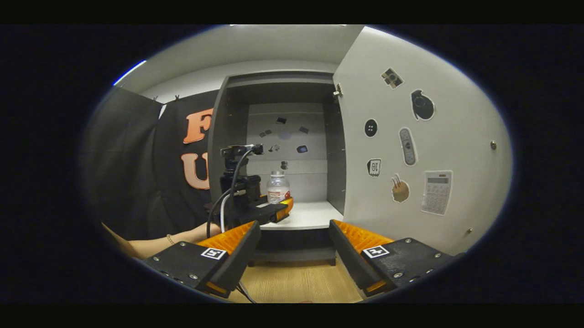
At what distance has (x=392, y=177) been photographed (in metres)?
0.172

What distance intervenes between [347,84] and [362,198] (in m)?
0.307

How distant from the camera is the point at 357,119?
0.889 ft

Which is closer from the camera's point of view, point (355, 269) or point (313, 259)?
point (355, 269)

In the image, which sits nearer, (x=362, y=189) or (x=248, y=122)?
(x=362, y=189)

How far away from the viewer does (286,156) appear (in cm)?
64.3

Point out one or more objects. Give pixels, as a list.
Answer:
- cabinet door [433,159]
- wooden tabletop [296,282]
- bottle [278,187]

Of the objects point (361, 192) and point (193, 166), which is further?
point (193, 166)

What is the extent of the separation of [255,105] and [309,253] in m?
0.791

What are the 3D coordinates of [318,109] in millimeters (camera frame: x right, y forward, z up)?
(128, 656, 325)

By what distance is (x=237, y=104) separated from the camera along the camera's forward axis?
1.575 feet

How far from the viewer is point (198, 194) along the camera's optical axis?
78.3 cm

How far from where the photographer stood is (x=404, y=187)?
14.2cm

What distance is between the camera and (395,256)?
5.4 cm

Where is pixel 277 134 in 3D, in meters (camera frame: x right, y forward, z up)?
(-0.071, 0.645, 0.171)

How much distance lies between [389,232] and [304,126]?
59.5 centimetres

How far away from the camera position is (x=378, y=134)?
0.202 metres

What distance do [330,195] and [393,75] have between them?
1.777 ft
